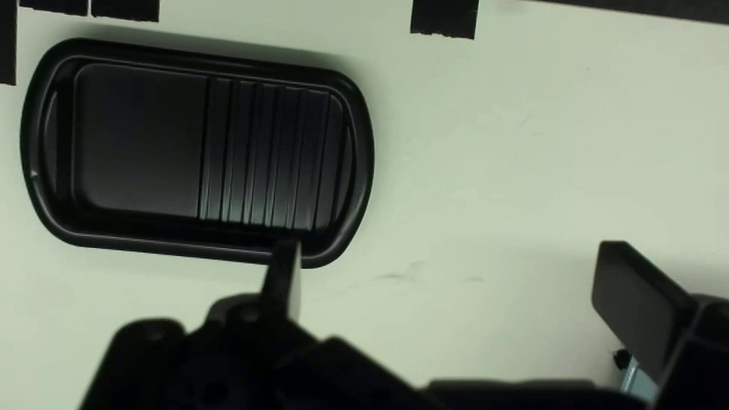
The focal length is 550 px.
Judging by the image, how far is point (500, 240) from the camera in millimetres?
462

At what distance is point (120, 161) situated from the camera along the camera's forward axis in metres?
0.42

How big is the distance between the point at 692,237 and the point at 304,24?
0.37 meters

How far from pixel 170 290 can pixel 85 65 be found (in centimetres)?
18.8

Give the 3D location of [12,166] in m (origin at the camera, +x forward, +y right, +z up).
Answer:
(0.414, -0.276, 0.030)

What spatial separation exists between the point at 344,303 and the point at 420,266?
7.2cm

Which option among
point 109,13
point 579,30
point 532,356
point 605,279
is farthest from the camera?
point 532,356

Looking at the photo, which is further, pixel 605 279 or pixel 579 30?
pixel 579 30

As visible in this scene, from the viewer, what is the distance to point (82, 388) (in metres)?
0.46

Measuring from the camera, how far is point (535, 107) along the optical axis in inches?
17.27

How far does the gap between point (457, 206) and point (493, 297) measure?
0.287 ft

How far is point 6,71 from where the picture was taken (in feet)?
1.30

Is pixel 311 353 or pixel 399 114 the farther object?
pixel 399 114

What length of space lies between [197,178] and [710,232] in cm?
42.8

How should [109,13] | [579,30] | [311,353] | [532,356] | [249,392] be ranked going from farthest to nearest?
[532,356]
[579,30]
[109,13]
[249,392]
[311,353]

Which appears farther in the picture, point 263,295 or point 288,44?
point 288,44

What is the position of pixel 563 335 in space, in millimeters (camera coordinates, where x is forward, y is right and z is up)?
(488, 173, -114)

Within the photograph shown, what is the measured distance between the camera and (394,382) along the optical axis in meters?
0.09

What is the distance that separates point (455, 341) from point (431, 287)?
2.18 inches

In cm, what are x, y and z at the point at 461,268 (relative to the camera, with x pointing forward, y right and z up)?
(46.6, 8.1, -5.4)

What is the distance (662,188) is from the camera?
463 mm

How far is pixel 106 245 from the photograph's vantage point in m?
0.41

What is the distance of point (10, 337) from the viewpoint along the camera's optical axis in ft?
1.47
